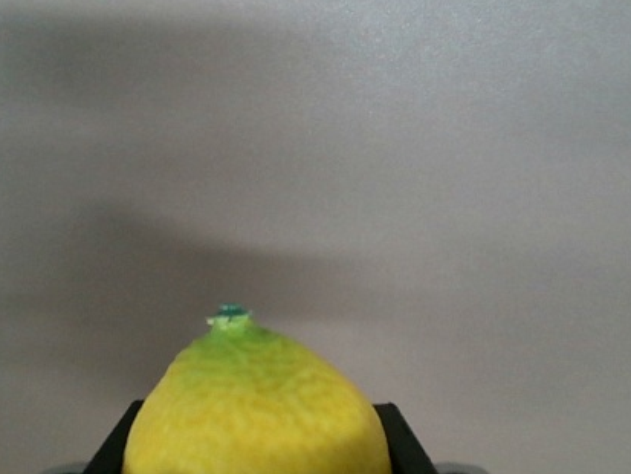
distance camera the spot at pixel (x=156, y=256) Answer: around 9.3 in
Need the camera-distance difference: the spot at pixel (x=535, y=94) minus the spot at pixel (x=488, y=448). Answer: around -2.1 in
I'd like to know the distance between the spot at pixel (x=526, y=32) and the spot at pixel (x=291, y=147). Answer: around 3.8 in
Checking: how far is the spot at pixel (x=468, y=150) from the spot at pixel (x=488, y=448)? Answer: around 5.6 in
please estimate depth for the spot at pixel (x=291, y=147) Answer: around 8.8 in
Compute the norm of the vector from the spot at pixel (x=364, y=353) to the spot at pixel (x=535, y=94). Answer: around 5.0 in
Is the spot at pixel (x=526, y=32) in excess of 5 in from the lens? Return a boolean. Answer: true
